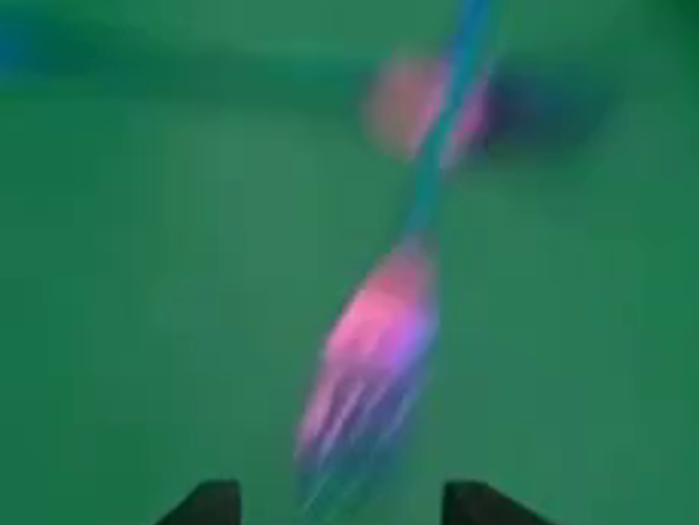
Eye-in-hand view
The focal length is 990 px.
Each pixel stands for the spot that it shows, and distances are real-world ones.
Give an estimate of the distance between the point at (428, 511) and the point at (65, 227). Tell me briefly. It comes to 11.9 cm.
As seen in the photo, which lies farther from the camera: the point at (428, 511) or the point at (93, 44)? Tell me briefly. That would be the point at (93, 44).
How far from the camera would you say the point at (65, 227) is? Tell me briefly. Depth: 25.8 cm.
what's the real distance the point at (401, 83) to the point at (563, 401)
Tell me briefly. It's about 9.4 cm.
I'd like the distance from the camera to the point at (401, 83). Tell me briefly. About 27.3 cm.
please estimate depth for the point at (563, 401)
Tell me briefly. Its depth is about 24.6 cm.
